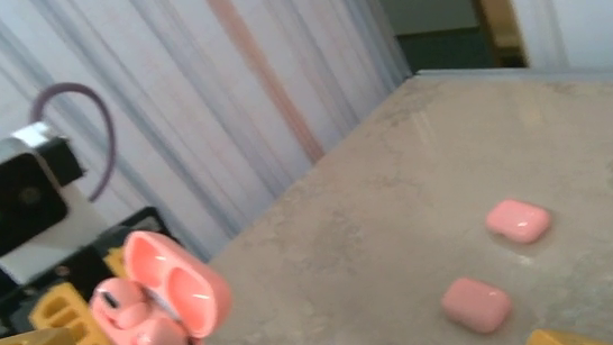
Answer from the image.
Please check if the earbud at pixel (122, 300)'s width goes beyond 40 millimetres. no
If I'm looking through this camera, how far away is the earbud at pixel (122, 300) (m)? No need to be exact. Roughly 0.17 metres.
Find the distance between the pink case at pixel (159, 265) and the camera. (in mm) 171 millimetres or so.
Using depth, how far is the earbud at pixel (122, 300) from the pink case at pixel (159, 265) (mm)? About 18 millimetres, straight-line.
